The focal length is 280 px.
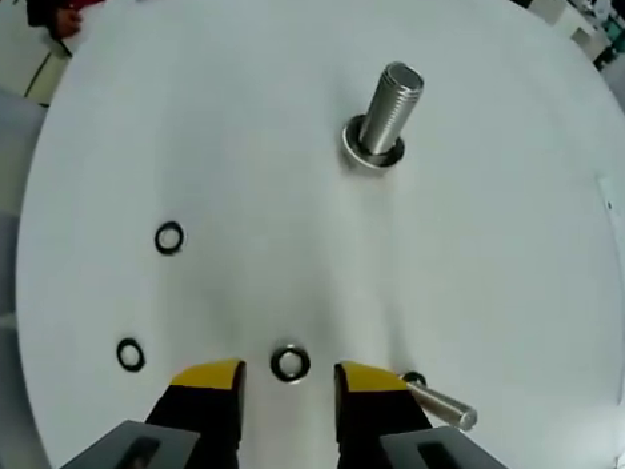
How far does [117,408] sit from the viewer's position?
10.6cm

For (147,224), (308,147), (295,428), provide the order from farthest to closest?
(308,147)
(147,224)
(295,428)

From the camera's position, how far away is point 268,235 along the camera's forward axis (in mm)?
143

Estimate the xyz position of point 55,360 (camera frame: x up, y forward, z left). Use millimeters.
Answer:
(-79, 107, 156)

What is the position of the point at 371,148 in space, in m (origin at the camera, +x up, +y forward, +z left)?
(0.045, 0.143, -0.032)

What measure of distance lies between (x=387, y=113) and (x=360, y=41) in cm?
13.6

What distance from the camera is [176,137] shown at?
0.510ft

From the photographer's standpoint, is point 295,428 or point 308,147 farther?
point 308,147

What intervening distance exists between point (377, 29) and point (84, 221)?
284mm

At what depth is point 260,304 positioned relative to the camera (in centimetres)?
13.3

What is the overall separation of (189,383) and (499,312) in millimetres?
171

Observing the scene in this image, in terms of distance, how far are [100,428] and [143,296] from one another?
91 mm

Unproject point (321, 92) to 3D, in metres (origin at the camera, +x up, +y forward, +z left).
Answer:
(0.096, 0.175, -0.009)

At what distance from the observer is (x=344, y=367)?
0.098m

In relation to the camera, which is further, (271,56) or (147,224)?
(271,56)

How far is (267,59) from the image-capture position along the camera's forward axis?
182mm

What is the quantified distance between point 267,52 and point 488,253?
211mm

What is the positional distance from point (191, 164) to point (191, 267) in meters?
0.061

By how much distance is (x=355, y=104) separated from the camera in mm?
174

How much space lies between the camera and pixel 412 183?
161 mm

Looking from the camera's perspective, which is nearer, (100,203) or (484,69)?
(100,203)

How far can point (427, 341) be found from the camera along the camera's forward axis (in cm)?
13.5

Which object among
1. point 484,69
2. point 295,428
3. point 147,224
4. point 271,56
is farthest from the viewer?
point 484,69
